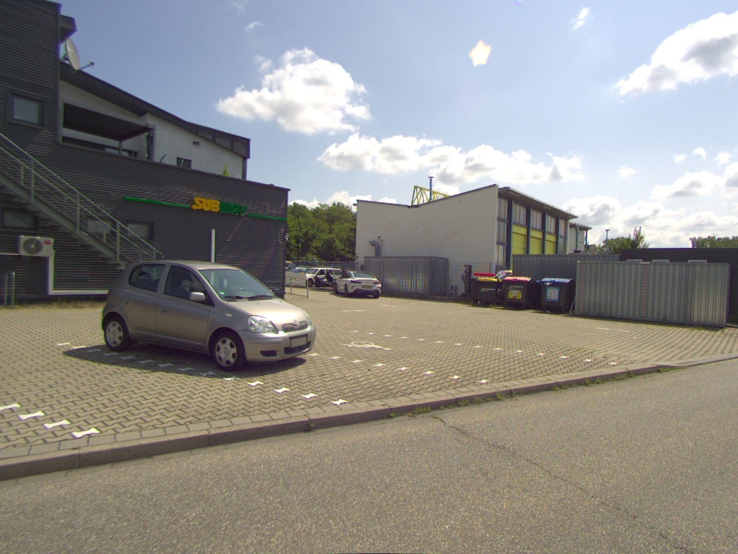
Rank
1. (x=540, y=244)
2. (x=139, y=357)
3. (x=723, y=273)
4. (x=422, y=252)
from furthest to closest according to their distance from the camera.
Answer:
1. (x=540, y=244)
2. (x=422, y=252)
3. (x=723, y=273)
4. (x=139, y=357)

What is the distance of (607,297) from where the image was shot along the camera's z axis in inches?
716

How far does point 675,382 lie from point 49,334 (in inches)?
417

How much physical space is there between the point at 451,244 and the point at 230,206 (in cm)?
1452

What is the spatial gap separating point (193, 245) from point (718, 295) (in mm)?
19282

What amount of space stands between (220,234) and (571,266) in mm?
16002

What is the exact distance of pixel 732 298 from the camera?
17595 millimetres

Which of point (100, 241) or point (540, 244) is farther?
point (540, 244)

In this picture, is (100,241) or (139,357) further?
(100,241)

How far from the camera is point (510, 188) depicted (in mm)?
27131

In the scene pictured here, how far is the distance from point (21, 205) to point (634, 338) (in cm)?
1757

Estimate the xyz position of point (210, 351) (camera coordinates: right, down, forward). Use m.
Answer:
(-2.32, 1.05, 6.69)

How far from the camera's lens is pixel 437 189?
32290 millimetres

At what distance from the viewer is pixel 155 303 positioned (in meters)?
7.06

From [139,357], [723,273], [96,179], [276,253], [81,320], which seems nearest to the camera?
[139,357]

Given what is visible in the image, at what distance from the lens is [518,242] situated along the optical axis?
3049cm

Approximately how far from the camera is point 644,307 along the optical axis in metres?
17.3

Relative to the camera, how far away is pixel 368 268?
2971cm

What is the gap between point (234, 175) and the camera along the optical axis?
61.3ft

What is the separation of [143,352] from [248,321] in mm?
2003

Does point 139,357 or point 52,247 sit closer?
point 139,357

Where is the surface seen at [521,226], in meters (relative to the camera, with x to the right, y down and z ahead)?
(10.31, -3.25, 30.48)

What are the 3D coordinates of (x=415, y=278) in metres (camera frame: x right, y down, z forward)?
(2.85, 0.10, 27.43)
